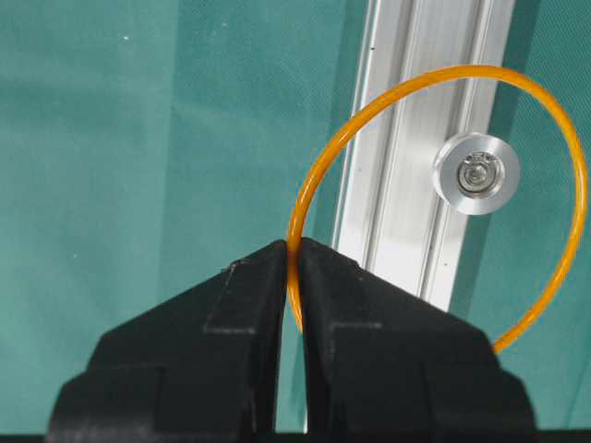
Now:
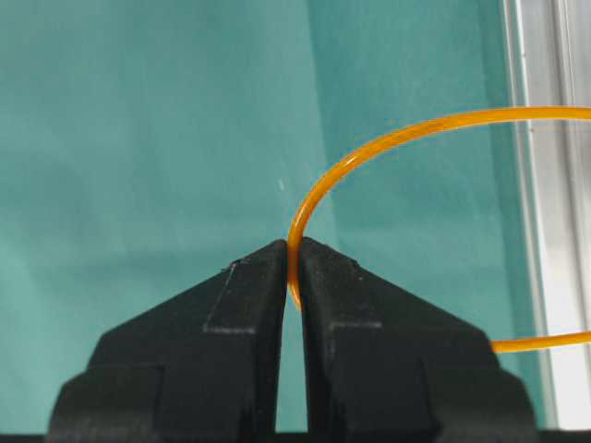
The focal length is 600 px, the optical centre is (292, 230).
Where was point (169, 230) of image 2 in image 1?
out of view
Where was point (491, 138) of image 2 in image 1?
[340, 50]
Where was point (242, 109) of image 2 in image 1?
out of view
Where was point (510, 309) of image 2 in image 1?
[315, 213]
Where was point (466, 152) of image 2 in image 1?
[314, 57]
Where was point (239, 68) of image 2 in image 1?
out of view
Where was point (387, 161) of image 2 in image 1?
[238, 43]
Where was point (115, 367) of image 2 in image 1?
on the gripper
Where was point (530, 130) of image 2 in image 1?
[372, 50]
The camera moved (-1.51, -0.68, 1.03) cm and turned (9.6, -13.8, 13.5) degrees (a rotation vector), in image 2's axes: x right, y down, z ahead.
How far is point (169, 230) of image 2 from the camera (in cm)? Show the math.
Match in image 1: out of view, so can't triangulate
Depth by eye ≈ 29.9 cm
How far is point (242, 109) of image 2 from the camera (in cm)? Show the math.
Match in image 1: out of view, so can't triangulate
Depth by eye ≈ 28.5 cm
